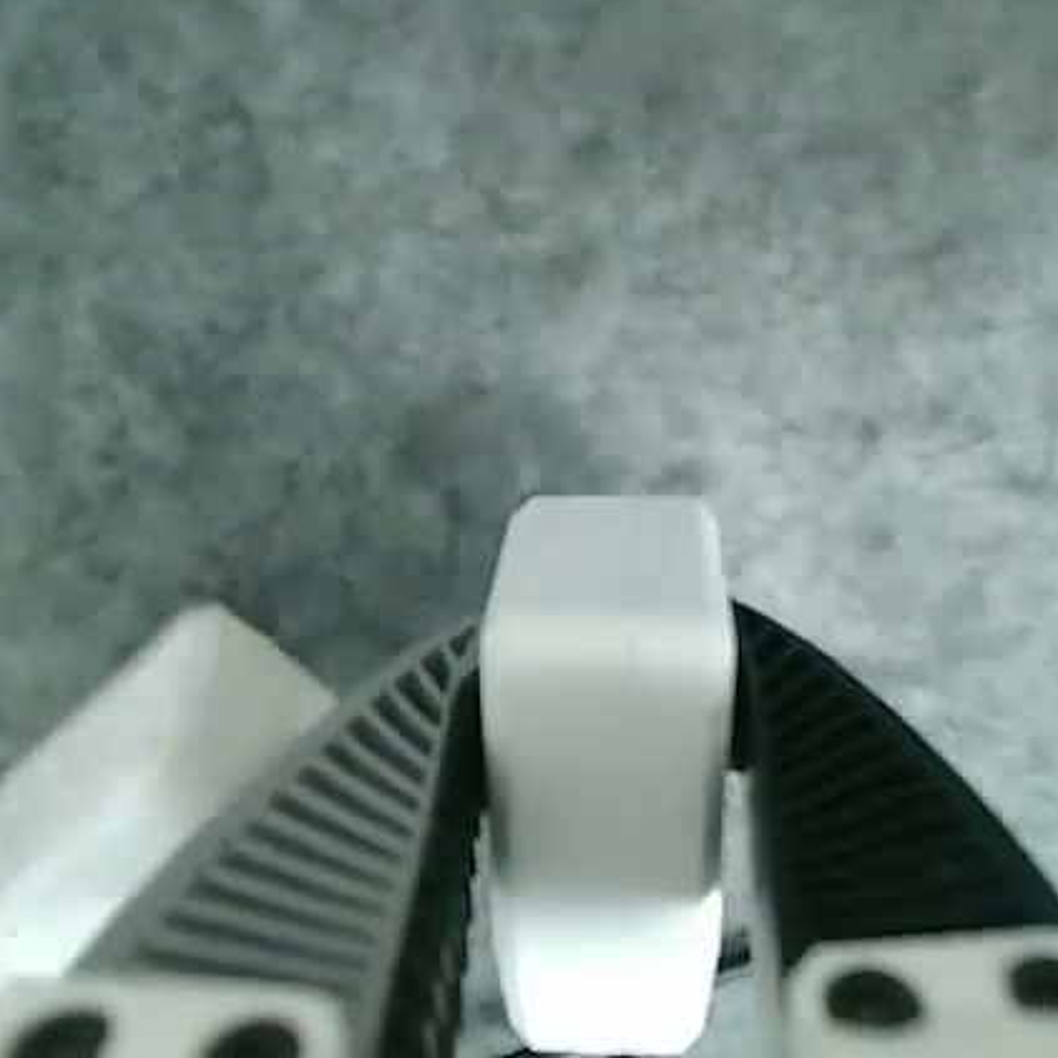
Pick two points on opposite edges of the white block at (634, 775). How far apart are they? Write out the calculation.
Physical span ≈ 2.2 cm
Opposite edges: (488, 775), (722, 775)
Span in pixels = 722 - 488 = 234 px
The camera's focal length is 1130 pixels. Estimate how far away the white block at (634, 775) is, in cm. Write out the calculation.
Depth = focal length · physical span / span in pixels = 1130 · 2.2 / 234 = 10.6 cm
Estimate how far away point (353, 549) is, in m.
0.13
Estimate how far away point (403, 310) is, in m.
0.12
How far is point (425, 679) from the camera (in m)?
0.11
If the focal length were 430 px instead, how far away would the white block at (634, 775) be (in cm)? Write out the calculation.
Depth = focal length · physical span / span in pixels = 430 · 2.2 / 234 = 4.0 cm
